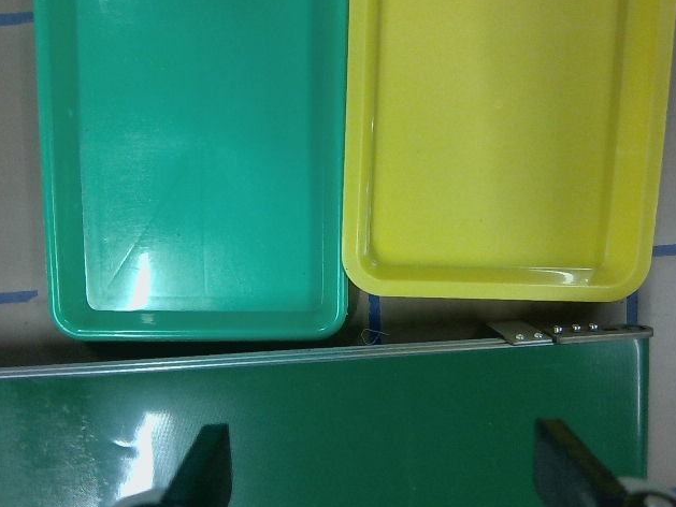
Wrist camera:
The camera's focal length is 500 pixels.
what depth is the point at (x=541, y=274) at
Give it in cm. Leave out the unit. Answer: 44.4
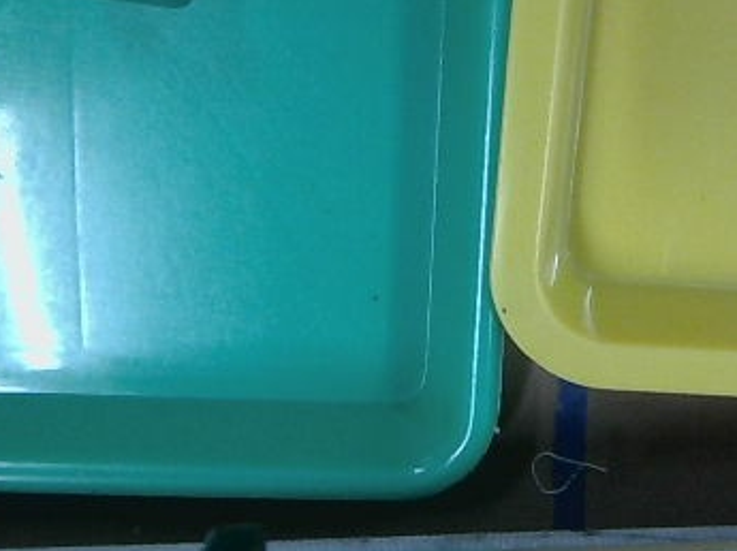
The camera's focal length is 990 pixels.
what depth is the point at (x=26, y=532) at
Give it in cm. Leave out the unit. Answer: 33.2
